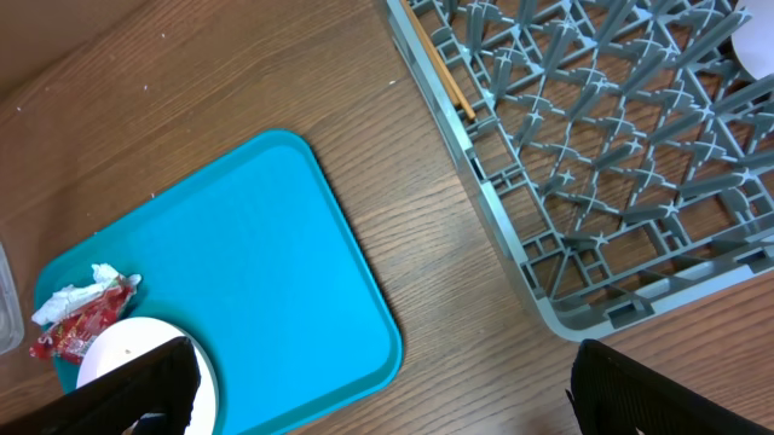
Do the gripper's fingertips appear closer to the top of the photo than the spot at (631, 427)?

Yes.

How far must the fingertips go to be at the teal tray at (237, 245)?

39.6 cm.

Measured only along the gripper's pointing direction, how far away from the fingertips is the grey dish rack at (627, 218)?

25.3 cm.

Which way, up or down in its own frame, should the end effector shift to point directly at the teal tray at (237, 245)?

Down.

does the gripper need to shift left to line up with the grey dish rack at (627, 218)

No.

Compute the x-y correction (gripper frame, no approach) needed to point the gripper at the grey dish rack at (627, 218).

Right 22.1 cm, down 7.9 cm.

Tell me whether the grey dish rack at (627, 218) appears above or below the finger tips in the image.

Above.

